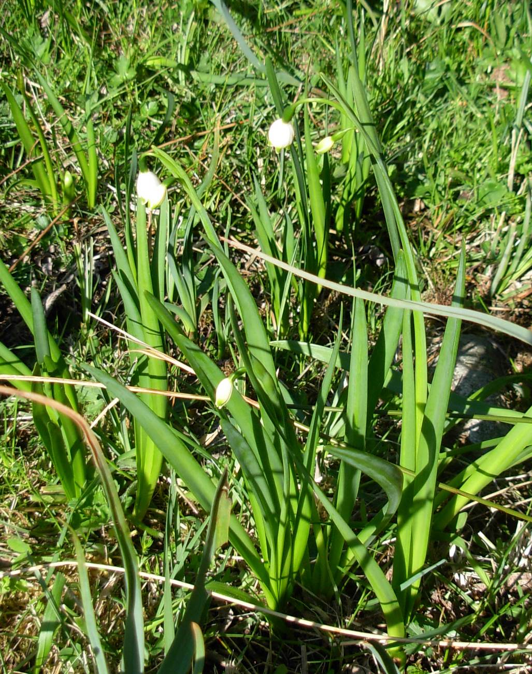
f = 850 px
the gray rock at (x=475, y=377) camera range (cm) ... 84.0
